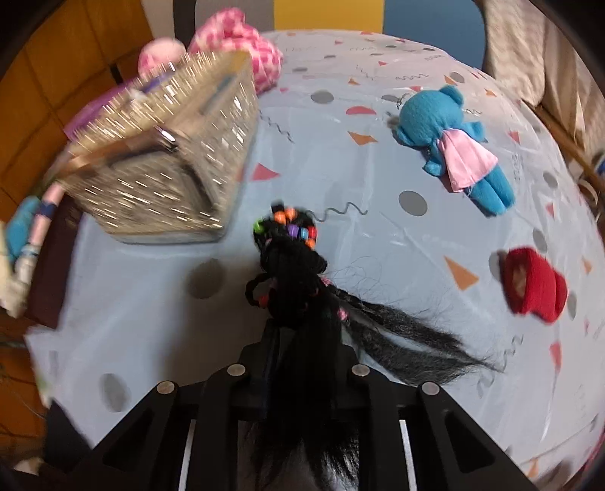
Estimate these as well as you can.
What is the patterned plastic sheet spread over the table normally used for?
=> It is used to cover a table and protect it from spills and stains.
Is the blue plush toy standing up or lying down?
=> It is lying down on the table.
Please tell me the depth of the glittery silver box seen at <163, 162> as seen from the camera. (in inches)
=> 4.1 inches
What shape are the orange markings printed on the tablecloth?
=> Triangular
